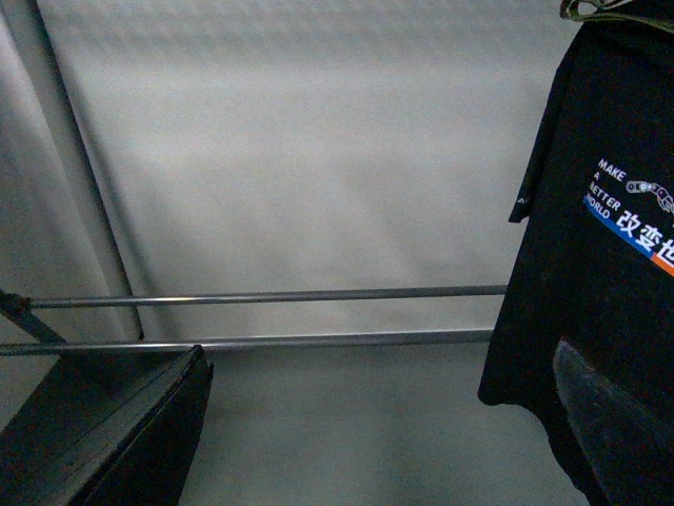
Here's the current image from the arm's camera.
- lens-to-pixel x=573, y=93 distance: 0.57m
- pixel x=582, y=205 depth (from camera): 0.62m
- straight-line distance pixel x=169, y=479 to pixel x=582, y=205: 0.68m
